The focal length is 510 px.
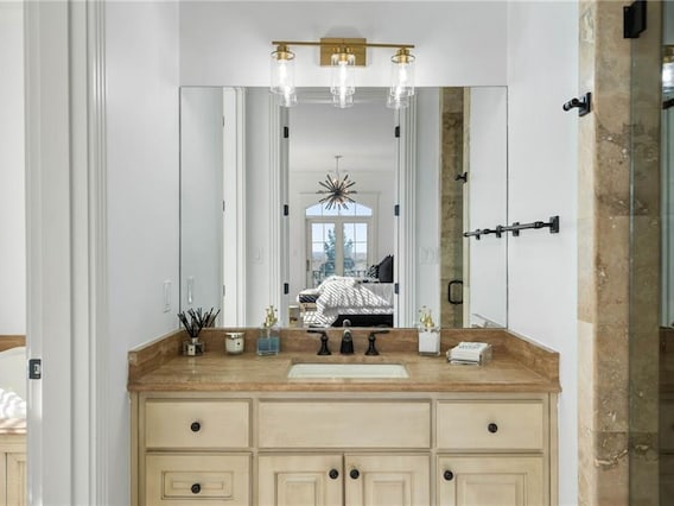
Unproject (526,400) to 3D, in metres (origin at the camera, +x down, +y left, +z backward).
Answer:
(0.50, -0.64, -1.69)

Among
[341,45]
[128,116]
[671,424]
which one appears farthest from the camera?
[341,45]

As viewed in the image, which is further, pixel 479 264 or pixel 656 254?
pixel 479 264

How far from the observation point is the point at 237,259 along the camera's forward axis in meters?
2.39

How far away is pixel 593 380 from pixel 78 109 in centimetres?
166

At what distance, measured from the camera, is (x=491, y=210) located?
2.26 metres

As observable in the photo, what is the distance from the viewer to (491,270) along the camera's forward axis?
225 centimetres

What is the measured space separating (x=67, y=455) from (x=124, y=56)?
49.1 inches

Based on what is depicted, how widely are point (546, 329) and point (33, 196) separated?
170cm

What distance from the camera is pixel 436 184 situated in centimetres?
235

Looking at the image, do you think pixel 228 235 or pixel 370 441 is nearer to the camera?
pixel 370 441

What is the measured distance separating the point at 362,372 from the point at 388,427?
376 millimetres

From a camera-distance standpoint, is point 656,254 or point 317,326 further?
point 317,326

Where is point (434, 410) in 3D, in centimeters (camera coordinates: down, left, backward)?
(53, -33, -170)

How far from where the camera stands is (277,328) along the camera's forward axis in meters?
2.29

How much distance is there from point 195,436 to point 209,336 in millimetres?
622

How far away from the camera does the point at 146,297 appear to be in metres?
1.86

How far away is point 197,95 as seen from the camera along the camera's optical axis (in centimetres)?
227

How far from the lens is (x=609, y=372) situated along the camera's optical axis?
1.41 meters

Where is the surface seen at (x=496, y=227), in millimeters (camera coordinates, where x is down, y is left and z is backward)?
(-113, -707, -2226)

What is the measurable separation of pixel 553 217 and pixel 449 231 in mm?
681

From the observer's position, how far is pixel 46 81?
1.45 metres

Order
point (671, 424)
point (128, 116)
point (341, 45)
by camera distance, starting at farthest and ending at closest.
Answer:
point (341, 45)
point (128, 116)
point (671, 424)
